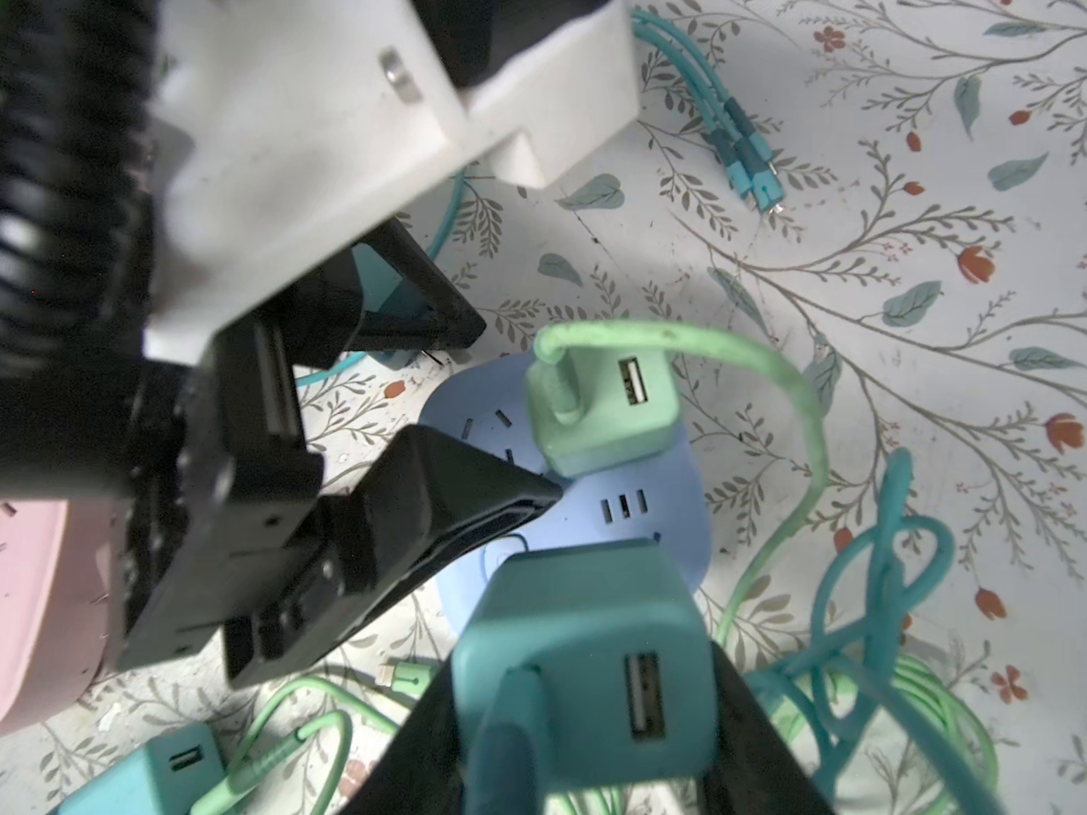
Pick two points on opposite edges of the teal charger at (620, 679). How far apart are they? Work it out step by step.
Actual span ≈ 3.9 cm
Opposite edges: (454, 694), (713, 671)
Apparent span = √((713 - 454)² + (694 - 671)²) = 260 px
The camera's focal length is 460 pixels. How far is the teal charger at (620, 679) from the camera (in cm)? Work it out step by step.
Depth = focal length × actual span / apparent span = 460 × 3.9 / 260 = 6.9 cm
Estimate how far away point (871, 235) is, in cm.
21.1
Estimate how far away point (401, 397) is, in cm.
20.5
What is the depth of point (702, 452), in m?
0.20
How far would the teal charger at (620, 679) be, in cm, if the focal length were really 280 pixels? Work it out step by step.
Depth = focal length × actual span / apparent span = 280 × 3.9 / 260 = 4.2 cm
